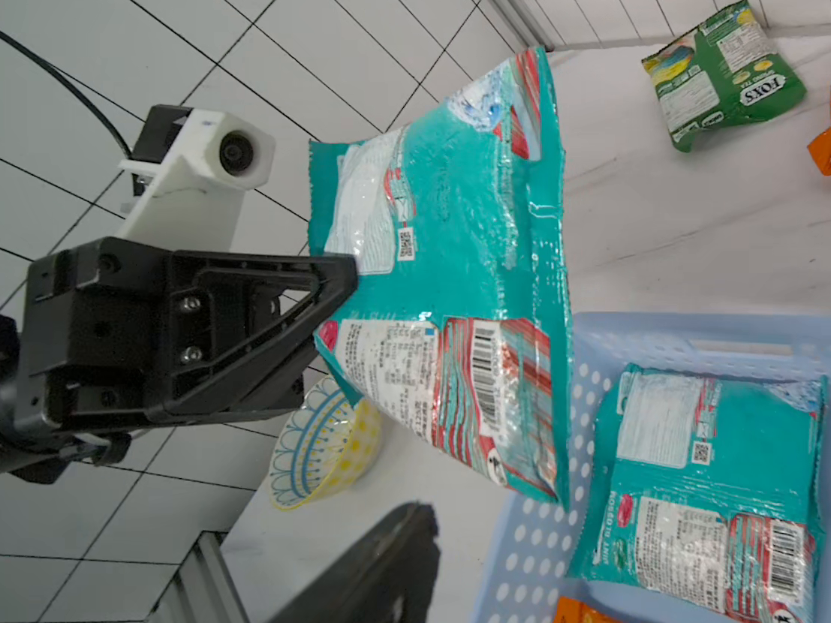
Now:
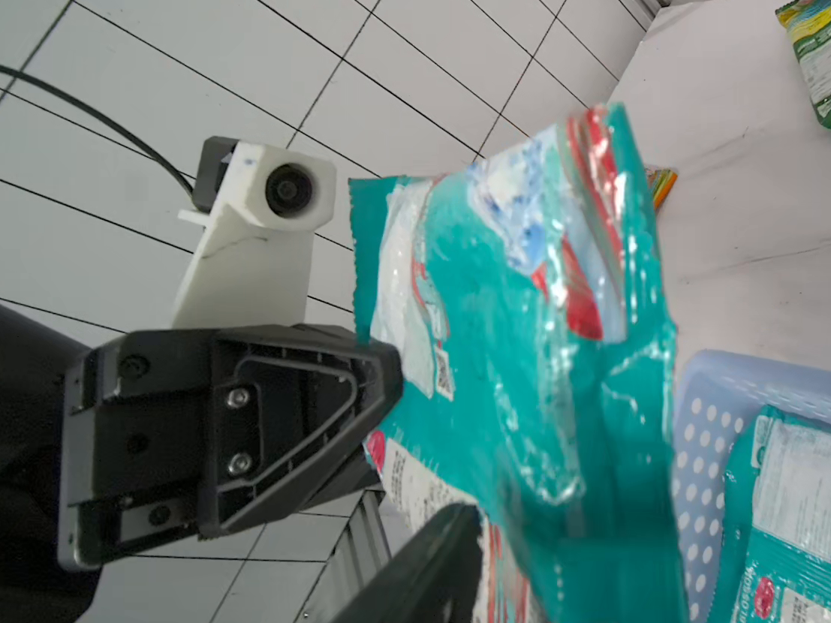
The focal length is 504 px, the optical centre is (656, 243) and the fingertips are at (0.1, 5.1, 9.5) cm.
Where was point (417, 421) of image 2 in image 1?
[374, 295]
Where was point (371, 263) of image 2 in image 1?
[326, 202]
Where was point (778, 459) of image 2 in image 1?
[637, 401]
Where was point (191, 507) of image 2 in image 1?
[137, 396]
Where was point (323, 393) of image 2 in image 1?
[261, 313]
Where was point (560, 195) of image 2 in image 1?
[511, 86]
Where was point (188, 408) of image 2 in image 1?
[142, 312]
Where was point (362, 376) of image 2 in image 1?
[322, 275]
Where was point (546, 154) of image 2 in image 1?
[503, 71]
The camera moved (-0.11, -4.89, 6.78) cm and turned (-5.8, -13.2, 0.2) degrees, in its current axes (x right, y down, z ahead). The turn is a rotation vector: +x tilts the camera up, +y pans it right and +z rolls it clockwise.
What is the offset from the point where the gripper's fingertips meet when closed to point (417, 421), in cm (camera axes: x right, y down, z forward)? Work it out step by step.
In image 1: (374, 295)
Lens distortion: small
Corrected for the turn = (374, 295) rotated by (5.8, 13.2, -0.2) degrees = (512, 242)
Disparity in y = 242 - 421 = -179 px
Pixels from centre = 242 - 243 = -1 px
Depth = (focal length * move down - pixels from centre * move ahead) / disparity = (504 * (-4.89) - (-1) * 6.78) / (-179) = (-2464.56 - (-6.78)) / (-179) = -2457.78 / (-179) = 13.7 cm
Right of the camera: about -6.5 cm
Down from the camera: about 4.5 cm
Offset = (right, down, depth) - fingertips = (-6.5, 4.5, 13.7) - (0.1, 5.1, 9.5) = (-6.6, -0.6, 4.2) cm
Between the fingers? no
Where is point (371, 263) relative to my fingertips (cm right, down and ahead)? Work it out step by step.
In image 1: (326, 202)
Lens distortion: small
Corrected for the turn = (326, 202) rotated by (5.8, 13.2, -0.2) degrees = (469, 158)
Disparity in y = 158 - 263 = -105 px
Pixels from centre = 158 - 243 = -85 px
Depth = (focal length * move down - pixels from centre * move ahead) / disparity = (504 * (-4.89) - (-85) * 6.78) / (-105) = (-2464.56 - (-576.3)) / (-105) = -1888.26 / (-105) = 18.0 cm
Right of the camera = (x - centre x) * depth / focal length = (371 - 656) * 18.0 / 504 = -10.2 cm
Down from the camera = (y - centre y) * depth / focal length = (263 - 243) * 18.0 / 504 = 0.7 cm
Offset = (right, down, depth) - fingertips = (-10.2, 0.7, 18.0) - (0.1, 5.1, 9.5) = (-10.3, -4.4, 8.5) cm
Between the fingers? no
